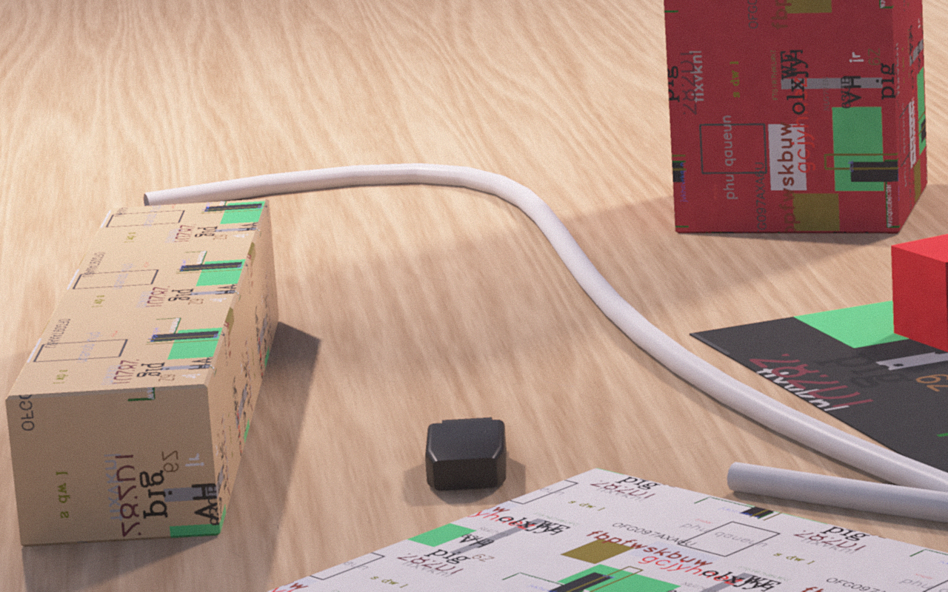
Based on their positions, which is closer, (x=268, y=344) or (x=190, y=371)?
(x=190, y=371)

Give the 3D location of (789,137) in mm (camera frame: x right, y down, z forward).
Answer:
(97, -49, 954)

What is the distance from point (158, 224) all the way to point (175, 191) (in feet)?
0.603

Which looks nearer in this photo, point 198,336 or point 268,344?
point 198,336

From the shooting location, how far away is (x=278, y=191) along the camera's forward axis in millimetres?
1064

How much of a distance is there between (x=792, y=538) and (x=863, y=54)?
309mm

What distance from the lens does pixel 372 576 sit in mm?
657

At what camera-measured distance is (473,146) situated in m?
1.121

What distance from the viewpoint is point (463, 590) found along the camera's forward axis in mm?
645

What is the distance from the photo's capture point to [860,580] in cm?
63.5

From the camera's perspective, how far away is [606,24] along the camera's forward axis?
1351 mm

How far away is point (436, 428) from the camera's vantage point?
2.480 ft

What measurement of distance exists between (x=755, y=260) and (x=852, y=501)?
0.238 meters

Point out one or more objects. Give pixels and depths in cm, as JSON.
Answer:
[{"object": "box", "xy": [146, 377], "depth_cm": 71.7}]

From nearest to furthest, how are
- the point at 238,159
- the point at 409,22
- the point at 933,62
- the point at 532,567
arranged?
the point at 532,567
the point at 238,159
the point at 933,62
the point at 409,22

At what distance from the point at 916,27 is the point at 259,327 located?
0.263m

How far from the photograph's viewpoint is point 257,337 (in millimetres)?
833

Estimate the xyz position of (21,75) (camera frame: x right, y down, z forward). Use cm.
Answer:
(-19.3, -9.4, 132.5)
